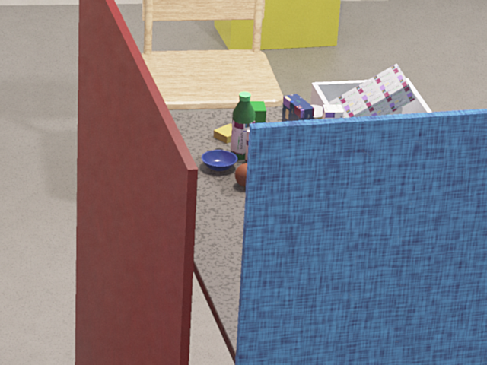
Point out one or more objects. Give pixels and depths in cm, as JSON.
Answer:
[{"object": "bowl", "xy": [219, 160], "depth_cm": 455.3}]

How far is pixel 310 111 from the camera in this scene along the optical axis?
14.551 feet

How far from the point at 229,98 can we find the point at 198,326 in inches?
32.37

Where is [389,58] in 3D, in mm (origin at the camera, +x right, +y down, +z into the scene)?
(600, -512, 7489)

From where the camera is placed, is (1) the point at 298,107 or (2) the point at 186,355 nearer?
(2) the point at 186,355

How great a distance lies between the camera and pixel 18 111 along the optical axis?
686.1cm

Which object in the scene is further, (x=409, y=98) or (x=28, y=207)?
(x=28, y=207)

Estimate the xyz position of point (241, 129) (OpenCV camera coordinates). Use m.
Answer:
(-0.005, -0.132, 4.535)

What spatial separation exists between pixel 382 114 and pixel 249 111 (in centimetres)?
33.5

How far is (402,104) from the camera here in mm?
4554

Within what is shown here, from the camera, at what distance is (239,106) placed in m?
4.523

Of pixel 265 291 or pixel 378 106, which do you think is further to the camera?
pixel 378 106

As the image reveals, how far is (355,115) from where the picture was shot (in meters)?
4.516

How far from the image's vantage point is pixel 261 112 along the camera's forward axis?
4.698 meters

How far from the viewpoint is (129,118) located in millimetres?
4031

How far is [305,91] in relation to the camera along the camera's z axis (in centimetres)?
715.5

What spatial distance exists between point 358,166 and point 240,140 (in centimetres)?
100.3

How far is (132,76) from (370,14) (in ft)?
13.266
